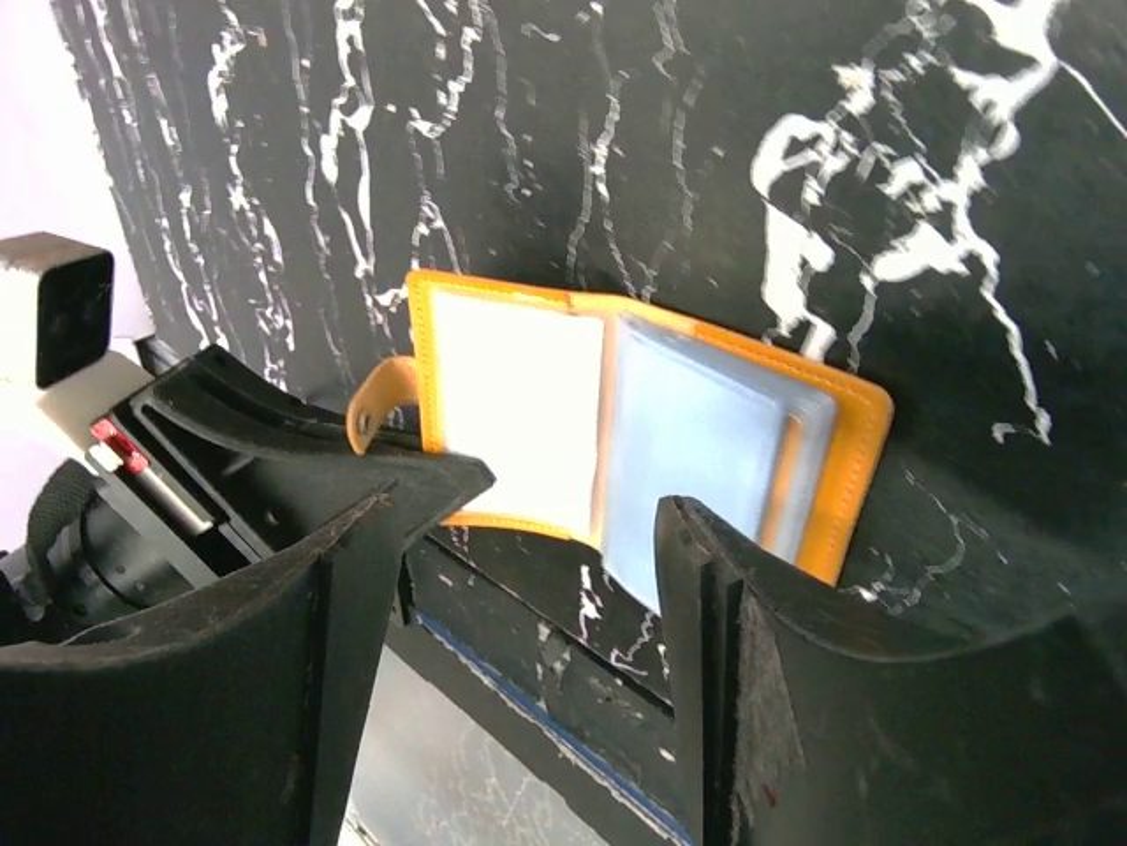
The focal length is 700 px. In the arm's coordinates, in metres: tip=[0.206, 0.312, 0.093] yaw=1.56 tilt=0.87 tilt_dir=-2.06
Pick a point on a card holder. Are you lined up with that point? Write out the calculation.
Card holder: pixel (604, 404)
Going straight down, the gripper lands at: (700, 412)
Offset right in the picture ≈ -0.040 m
Offset up in the picture ≈ -0.014 m
Picture right, in the arm's axes = (cos(yaw), sin(yaw)) = (cos(1.56), sin(1.56)) = (0.011, 1.000)
Picture up, in the arm's axes = (-sin(yaw), cos(yaw)) = (-1.000, 0.011)
Move = offset right × picture right + offset up × picture up = -0.040 × (0.011, 1.000) + (-0.014) × (-1.000, 0.011) = (0.014, -0.040) m
Goal = tip + move = (0.206, 0.312) + (0.014, -0.040) = (0.220, 0.272) m
Distance to move = √(0.014² + (-0.040)²) = 0.042 m
Lined up (within 0.02 m)? 0.042 ≥ 0.02, so no
